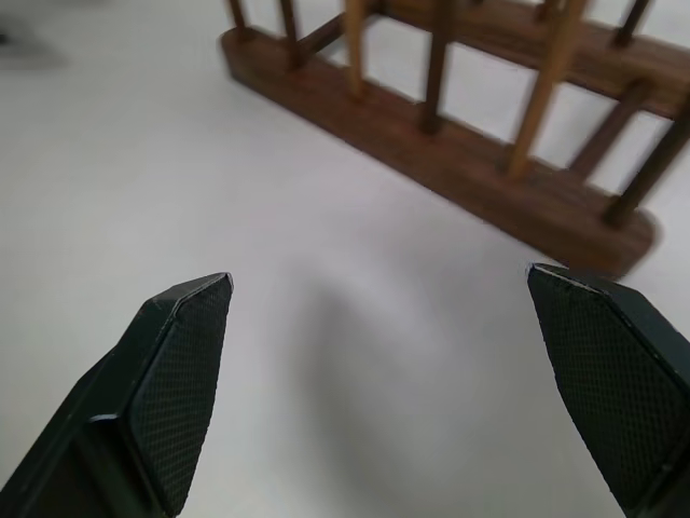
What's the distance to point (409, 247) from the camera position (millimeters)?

Somewhere near 164 mm.

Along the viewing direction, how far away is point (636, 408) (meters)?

Its depth is about 0.064 m.

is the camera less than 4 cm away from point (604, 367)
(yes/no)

No.

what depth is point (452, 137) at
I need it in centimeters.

Its depth is about 17.0 cm.

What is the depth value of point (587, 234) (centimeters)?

Approximately 14.3 cm.

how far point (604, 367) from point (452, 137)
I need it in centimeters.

Roughly 11.9 cm.

